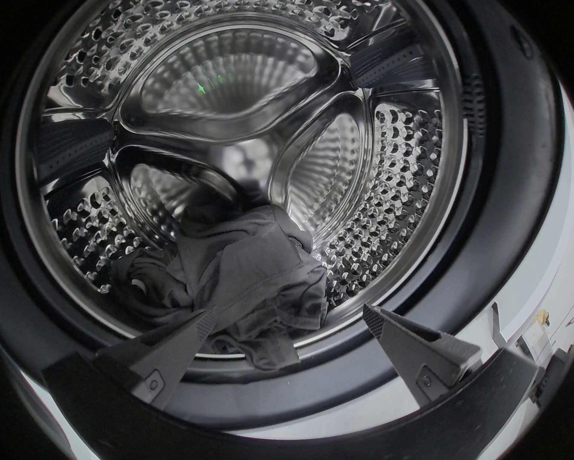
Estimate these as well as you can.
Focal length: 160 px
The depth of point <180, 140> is 184 millimetres.
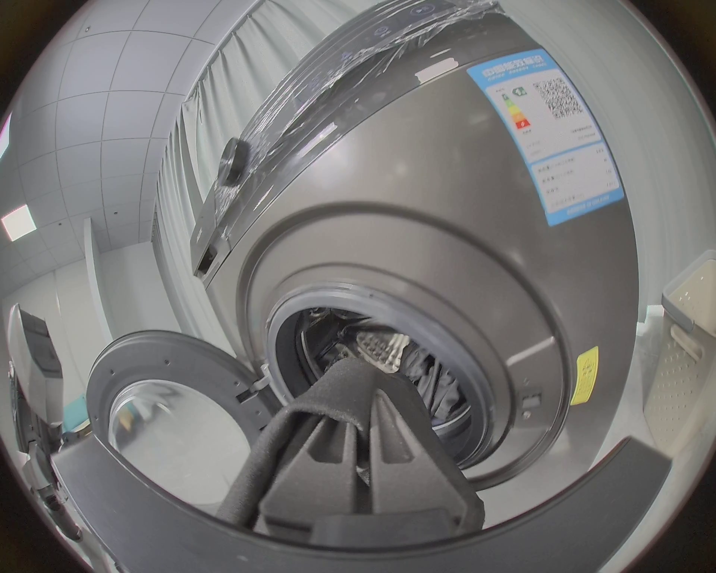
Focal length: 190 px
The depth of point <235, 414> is 266 millimetres.
